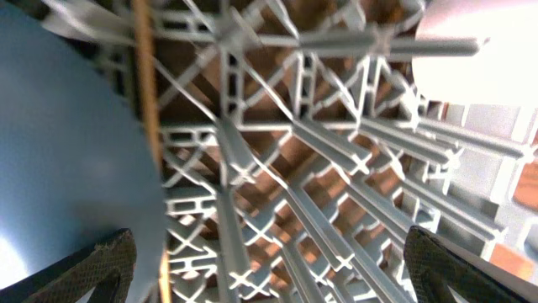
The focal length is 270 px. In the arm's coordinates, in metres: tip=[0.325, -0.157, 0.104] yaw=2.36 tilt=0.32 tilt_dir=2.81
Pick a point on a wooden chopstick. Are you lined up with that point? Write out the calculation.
Wooden chopstick: pixel (145, 84)
Going straight down, the gripper lands at: (223, 157)
Error right in the picture ≈ -0.044 m
Error up in the picture ≈ 0.052 m
Picture right, in the arm's axes = (cos(yaw), sin(yaw)) = (cos(2.36), sin(2.36)) = (-0.710, 0.704)
Picture up, in the arm's axes = (-sin(yaw), cos(yaw)) = (-0.704, -0.710)
Move = error right * picture right + error up * picture up = -0.044 * (-0.710, 0.704) + 0.052 * (-0.704, -0.710) = (-0.005, -0.068) m
Goal = tip + move = (0.325, -0.157) + (-0.005, -0.068) = (0.320, -0.225) m
Distance to move = sqrt((-0.005)^2 + (-0.068)^2) = 0.068 m
Lined up (within 0.02 m)? 0.068 >= 0.02, so no
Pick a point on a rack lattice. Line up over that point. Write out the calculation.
Rack lattice: pixel (337, 144)
Going straight down, the gripper lands at: (223, 157)
Error right in the picture ≈ 0.050 m
Error up in the picture ≈ 0.024 m
Picture right, in the arm's axes = (cos(yaw), sin(yaw)) = (cos(2.36), sin(2.36)) = (-0.710, 0.704)
Picture up, in the arm's axes = (-sin(yaw), cos(yaw)) = (-0.704, -0.710)
Move = error right * picture right + error up * picture up = 0.050 * (-0.710, 0.704) + 0.024 * (-0.704, -0.710) = (-0.052, 0.018) m
Goal = tip + move = (0.325, -0.157) + (-0.052, 0.018) = (0.273, -0.139) m
Distance to move = sqrt((-0.052)^2 + 0.018^2) = 0.055 m
Lined up already (within 0.02 m)? 0.055 >= 0.02, so no
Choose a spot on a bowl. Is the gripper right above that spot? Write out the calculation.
Bowl: pixel (68, 168)
Going straight down, the gripper lands at: (223, 157)
Error right in the picture ≈ -0.061 m
Error up in the picture ≈ 0.029 m, after correcting for the viewing angle (in raw pixels, the point is below the landing spot)
Picture right, in the arm's axes = (cos(yaw), sin(yaw)) = (cos(2.36), sin(2.36)) = (-0.710, 0.704)
Picture up, in the arm's axes = (-sin(yaw), cos(yaw)) = (-0.704, -0.710)
Move = error right * picture right + error up * picture up = -0.061 * (-0.710, 0.704) + 0.029 * (-0.704, -0.710) = (0.023, -0.064) m
Goal = tip + move = (0.325, -0.157) + (0.023, -0.064) = (0.348, -0.221) m
Distance to move = sqrt(0.023^2 + (-0.064)^2) = 0.068 m
Lined up (within 0.02 m)? 0.068 >= 0.02, so no
